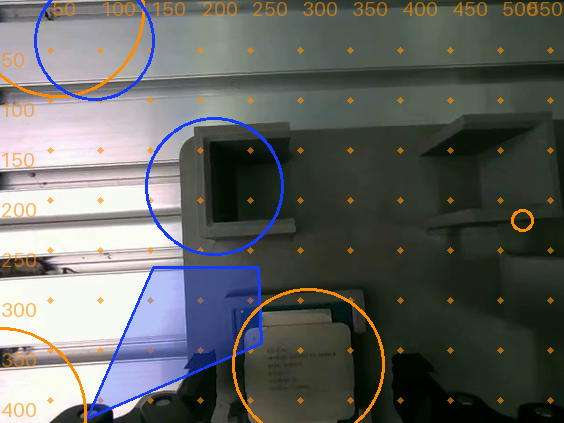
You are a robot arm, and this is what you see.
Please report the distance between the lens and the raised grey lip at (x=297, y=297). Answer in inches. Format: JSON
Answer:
{"estimate_in": 5.9}
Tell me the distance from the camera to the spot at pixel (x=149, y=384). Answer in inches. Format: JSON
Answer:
{"estimate_in": 6.4}
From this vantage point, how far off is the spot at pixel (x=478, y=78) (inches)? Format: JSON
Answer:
{"estimate_in": 7.0}
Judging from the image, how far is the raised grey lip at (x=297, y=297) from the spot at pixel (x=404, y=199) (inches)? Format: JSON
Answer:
{"estimate_in": 2.5}
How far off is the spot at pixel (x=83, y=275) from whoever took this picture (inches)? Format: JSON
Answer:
{"estimate_in": 6.5}
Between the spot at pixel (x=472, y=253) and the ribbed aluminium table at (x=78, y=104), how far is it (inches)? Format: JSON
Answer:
{"estimate_in": 7.6}
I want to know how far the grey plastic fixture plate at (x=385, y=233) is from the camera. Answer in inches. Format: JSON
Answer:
{"estimate_in": 6.4}
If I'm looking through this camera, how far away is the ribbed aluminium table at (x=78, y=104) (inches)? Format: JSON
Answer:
{"estimate_in": 6.8}
